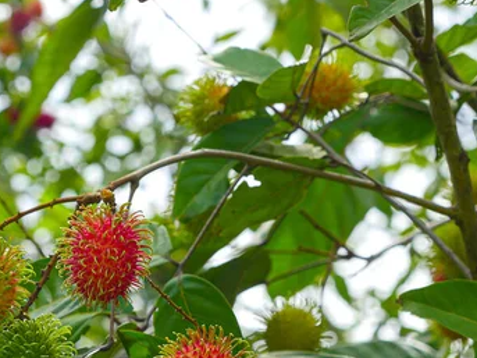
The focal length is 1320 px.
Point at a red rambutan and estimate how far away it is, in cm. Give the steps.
Location: (104, 254)
Opposite edges: (85, 302), (124, 205)
Apparent size = sqrt((124 - 85)^2 + (302 - 205)^2) = 105 px
Actual size ≈ 5.3 cm
Distance = focal length * actual size / apparent size = 1320 * 5.3 / 105 = 66.6 cm
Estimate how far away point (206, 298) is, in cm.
70.7
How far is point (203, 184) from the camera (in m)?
0.785
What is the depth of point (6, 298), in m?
0.672
